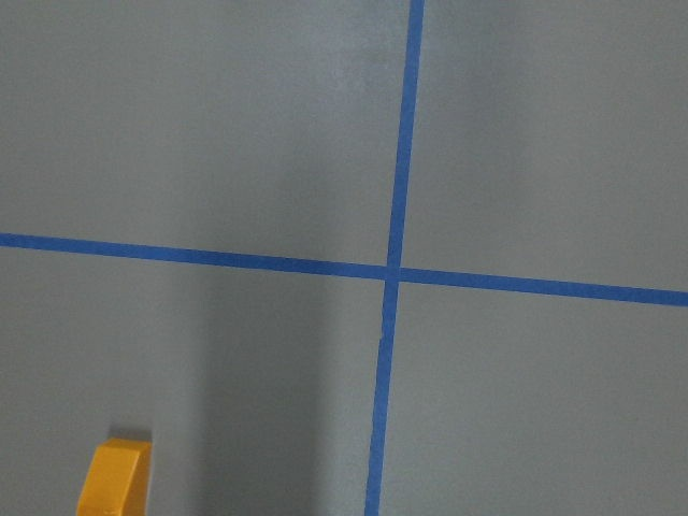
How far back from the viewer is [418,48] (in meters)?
0.355

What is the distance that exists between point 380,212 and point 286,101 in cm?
10.5

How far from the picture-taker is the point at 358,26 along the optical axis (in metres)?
0.358

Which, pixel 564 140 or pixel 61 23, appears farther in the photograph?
pixel 61 23

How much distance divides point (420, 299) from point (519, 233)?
0.272ft

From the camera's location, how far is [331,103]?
358 millimetres

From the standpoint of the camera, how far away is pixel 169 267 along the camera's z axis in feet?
1.183

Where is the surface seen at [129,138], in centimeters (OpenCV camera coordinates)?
(-15.8, -8.7, 36.5)

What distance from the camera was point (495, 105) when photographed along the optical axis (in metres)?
0.351

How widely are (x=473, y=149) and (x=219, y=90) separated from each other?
7.40 inches

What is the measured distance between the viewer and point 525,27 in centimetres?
35.2

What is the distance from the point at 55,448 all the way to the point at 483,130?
1.262 feet

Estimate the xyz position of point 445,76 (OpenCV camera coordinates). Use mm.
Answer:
(71, -128, 354)

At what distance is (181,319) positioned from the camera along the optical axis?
359 mm

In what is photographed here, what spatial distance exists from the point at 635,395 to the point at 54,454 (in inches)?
16.34

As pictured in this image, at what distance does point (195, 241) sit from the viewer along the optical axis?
0.360 meters

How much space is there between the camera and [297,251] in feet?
1.168

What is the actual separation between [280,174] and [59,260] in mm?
175

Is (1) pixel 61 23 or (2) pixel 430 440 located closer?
(2) pixel 430 440

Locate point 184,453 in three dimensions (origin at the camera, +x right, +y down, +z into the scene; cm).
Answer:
(-11.5, 14.1, 35.6)

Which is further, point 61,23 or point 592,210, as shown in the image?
point 61,23
